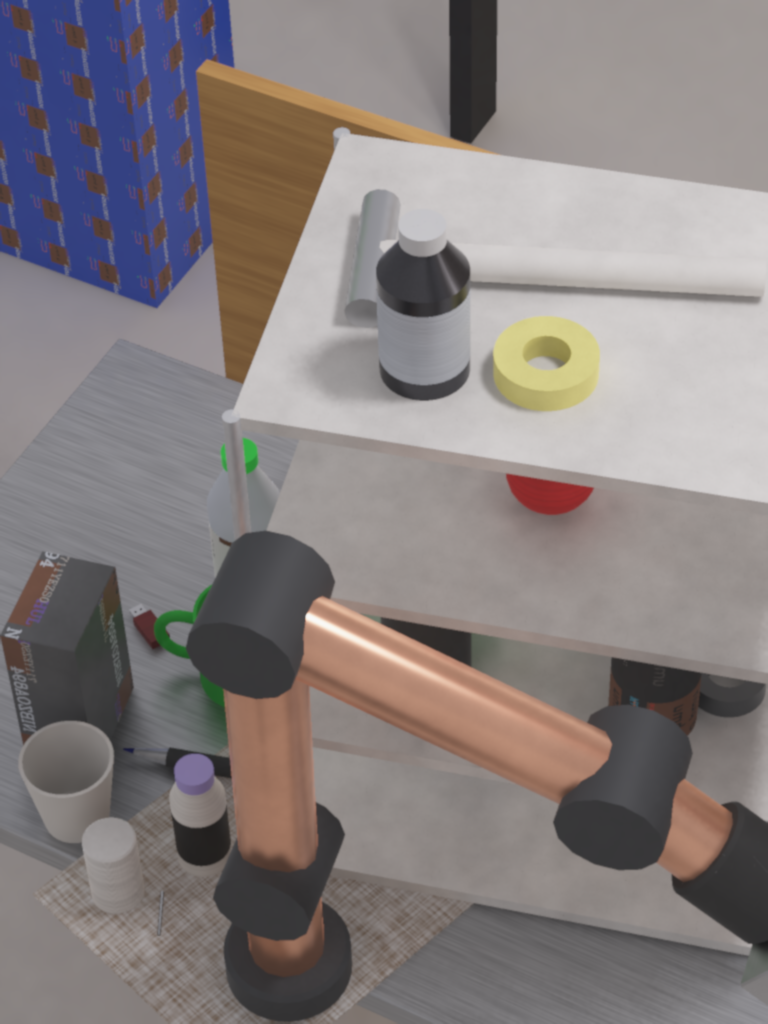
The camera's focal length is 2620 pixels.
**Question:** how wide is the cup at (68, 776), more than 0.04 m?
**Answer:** Yep

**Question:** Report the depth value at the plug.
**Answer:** Around 2.2 m

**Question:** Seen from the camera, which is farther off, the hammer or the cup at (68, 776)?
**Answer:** The cup

